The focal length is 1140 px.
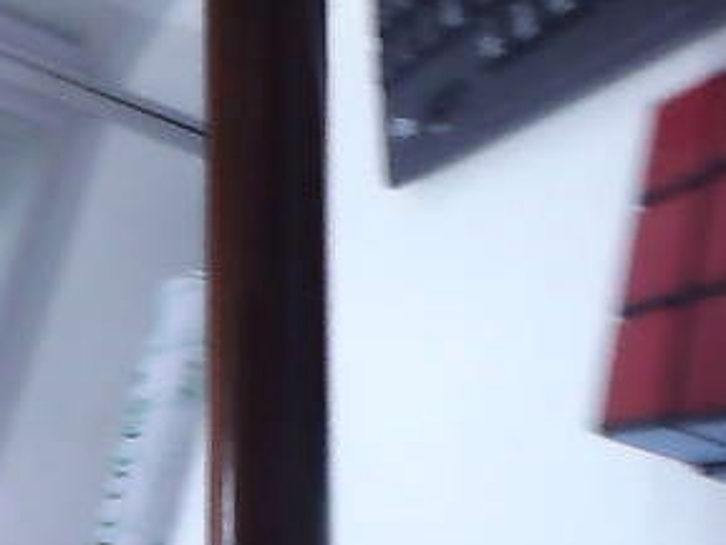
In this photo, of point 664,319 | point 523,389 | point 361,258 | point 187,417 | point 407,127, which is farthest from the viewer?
point 187,417

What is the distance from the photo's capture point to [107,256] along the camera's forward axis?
79.3 cm

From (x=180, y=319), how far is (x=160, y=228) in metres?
0.122

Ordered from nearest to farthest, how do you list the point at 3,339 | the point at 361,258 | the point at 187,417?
the point at 361,258 < the point at 187,417 < the point at 3,339

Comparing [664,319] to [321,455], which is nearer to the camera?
[321,455]

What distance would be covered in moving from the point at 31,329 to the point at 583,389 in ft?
1.779

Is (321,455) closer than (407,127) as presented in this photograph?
Yes

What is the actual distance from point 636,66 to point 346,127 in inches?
10.70

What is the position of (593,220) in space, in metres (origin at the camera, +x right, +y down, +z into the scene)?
(0.065, -0.014, 0.320)

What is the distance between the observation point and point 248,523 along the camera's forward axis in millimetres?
92

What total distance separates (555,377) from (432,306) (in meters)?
0.099

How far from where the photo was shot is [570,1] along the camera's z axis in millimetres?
323

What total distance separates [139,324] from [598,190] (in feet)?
1.706

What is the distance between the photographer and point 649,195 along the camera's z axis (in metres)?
0.188

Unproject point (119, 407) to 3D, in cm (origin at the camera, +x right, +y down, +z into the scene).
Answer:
(-16.4, 9.1, 77.4)

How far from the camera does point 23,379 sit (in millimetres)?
753

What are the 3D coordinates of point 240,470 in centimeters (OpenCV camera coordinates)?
(-1.0, 1.6, 9.3)

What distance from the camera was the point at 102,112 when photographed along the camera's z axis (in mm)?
814

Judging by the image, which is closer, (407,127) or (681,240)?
(681,240)

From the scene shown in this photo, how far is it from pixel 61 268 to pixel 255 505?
714mm

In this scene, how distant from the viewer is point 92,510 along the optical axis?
753mm

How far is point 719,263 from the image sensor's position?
164 millimetres

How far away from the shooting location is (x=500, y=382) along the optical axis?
33.9 centimetres
